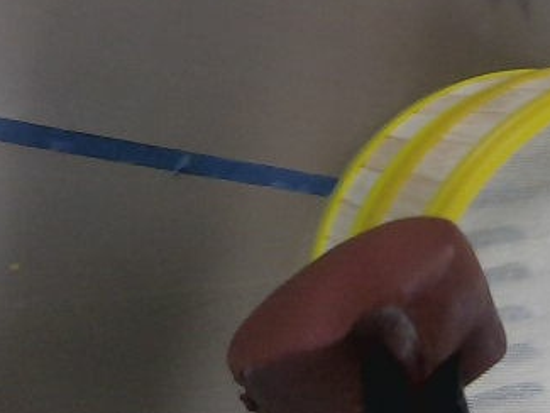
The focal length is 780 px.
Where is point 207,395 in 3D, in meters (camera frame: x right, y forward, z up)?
(-0.031, 0.384, -0.088)

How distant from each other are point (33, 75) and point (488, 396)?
0.237 meters

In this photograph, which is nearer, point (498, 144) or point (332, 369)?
point (332, 369)

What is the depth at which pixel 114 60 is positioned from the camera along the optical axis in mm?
359

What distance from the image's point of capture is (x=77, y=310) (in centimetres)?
37.0

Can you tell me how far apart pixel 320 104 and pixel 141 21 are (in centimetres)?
9.2

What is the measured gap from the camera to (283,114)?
1.226 ft

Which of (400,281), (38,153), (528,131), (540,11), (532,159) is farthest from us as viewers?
(540,11)

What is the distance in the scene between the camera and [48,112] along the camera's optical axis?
357 mm

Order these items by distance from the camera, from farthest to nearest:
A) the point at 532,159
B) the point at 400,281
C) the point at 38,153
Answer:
the point at 38,153 → the point at 532,159 → the point at 400,281

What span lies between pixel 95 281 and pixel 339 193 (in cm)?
11.8

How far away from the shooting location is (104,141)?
0.362m

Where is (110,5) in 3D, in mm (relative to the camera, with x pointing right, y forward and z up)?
(-74, 356, 91)

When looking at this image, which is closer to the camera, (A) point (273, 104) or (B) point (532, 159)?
(B) point (532, 159)

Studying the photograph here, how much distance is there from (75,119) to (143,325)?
0.099m

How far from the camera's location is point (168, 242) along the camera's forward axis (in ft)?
1.223

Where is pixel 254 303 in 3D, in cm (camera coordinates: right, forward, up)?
(-0.9, 38.3, -4.6)

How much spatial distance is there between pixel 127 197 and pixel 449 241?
232 millimetres

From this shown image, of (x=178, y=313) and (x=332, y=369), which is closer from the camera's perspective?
(x=332, y=369)

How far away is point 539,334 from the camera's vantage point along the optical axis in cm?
31.6

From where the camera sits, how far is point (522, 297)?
1.027 feet

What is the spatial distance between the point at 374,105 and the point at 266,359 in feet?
0.797

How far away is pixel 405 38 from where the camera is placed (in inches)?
14.93
